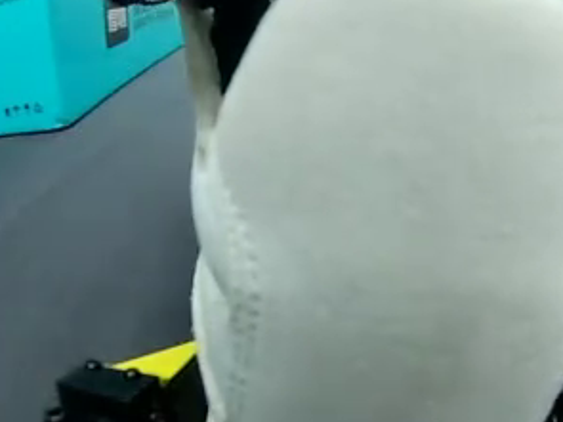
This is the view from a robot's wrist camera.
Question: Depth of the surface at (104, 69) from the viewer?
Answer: About 37.3 centimeters

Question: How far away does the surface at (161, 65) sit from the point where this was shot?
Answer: About 49.3 centimeters

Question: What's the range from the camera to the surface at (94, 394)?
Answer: About 6.7 centimeters

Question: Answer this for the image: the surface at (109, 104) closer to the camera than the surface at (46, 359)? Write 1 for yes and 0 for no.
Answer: 0

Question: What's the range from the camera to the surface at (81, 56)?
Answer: About 32.5 centimeters

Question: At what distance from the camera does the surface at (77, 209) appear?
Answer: About 21.6 centimeters

